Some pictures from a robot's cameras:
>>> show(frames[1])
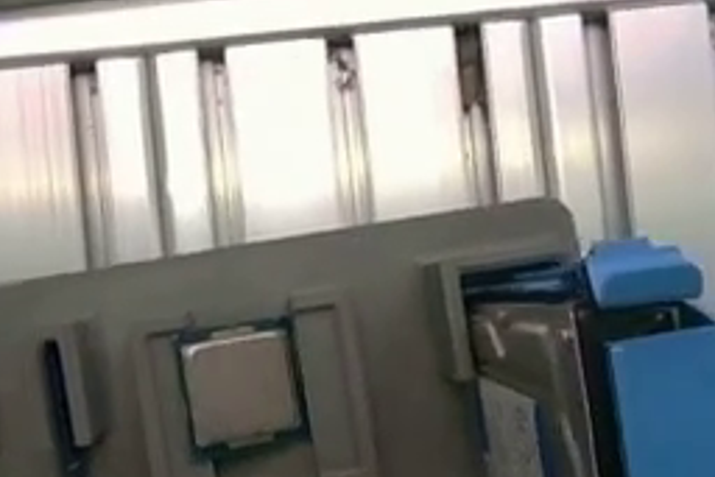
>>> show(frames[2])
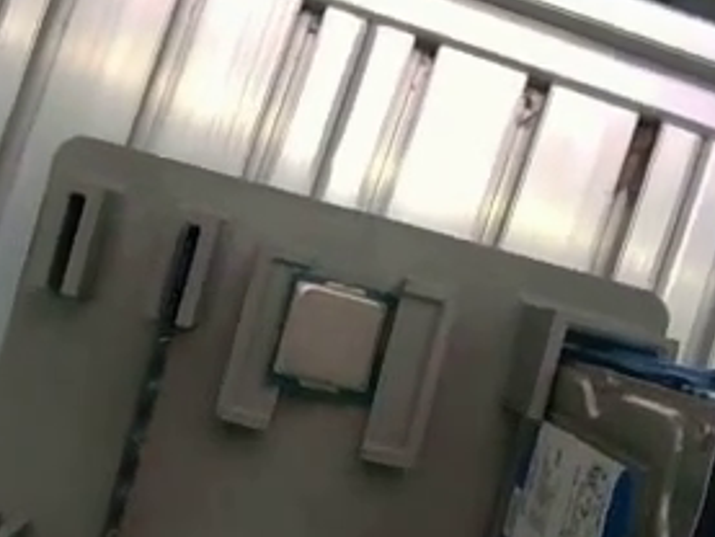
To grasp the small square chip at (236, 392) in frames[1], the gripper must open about three centimetres.
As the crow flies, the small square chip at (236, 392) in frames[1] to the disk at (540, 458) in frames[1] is twelve centimetres.
